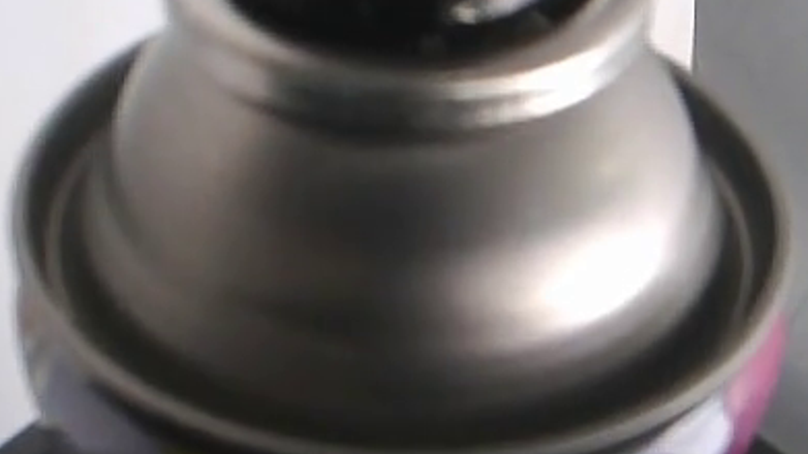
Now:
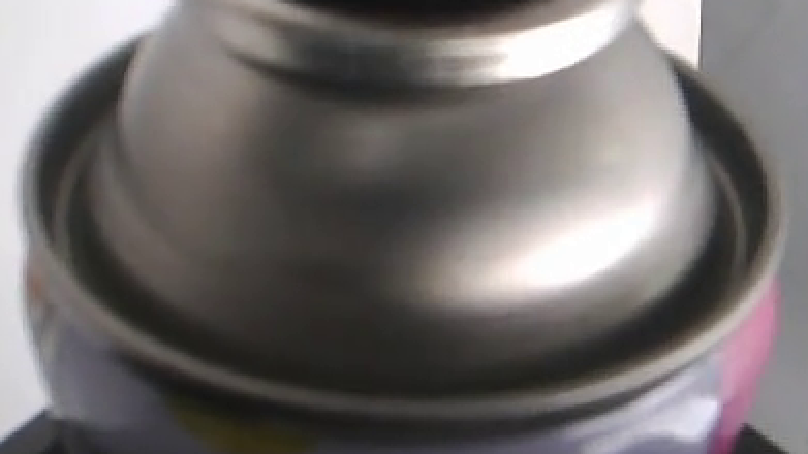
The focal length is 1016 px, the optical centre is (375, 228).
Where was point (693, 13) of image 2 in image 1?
out of view
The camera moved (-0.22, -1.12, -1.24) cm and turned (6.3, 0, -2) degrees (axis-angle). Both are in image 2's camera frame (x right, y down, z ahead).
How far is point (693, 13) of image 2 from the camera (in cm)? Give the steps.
In image 1: out of view, so can't triangulate
Estimated depth: about 46.5 cm
